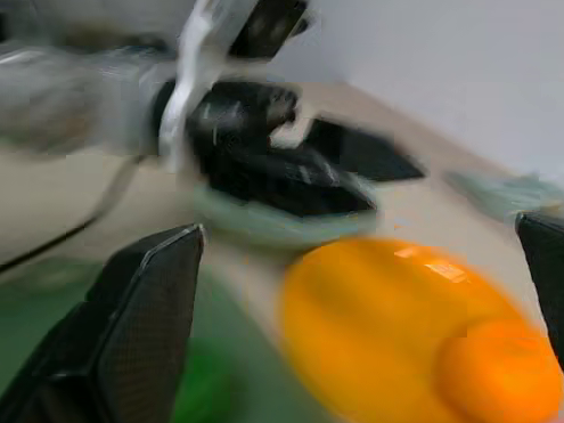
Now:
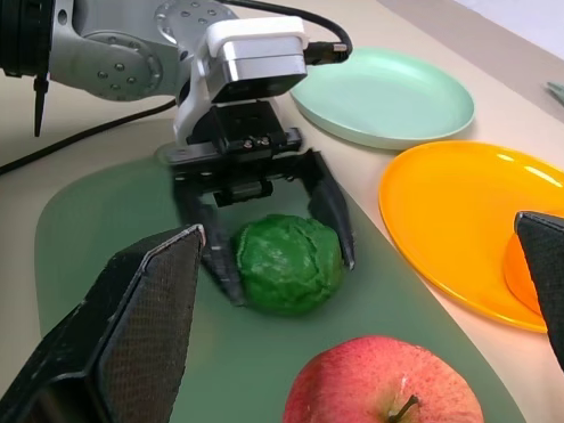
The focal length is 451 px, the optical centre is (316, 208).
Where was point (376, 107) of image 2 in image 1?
hidden
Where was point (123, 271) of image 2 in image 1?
on the gripper
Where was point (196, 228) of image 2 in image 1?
on the gripper
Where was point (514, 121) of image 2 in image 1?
[415, 210]
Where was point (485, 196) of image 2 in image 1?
[389, 297]
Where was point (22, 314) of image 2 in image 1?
out of view
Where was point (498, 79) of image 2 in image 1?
hidden
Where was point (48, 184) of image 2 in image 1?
out of view
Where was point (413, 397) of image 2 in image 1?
out of view
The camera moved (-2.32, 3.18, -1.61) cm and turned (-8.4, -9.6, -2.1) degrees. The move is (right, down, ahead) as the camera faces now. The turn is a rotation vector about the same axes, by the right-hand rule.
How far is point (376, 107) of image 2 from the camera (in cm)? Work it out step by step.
In image 1: hidden, so can't triangulate
Depth ≈ 46.7 cm
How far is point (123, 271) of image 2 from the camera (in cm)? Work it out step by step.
In image 1: it moves with the camera, so can't triangulate
Depth ≈ 7.1 cm
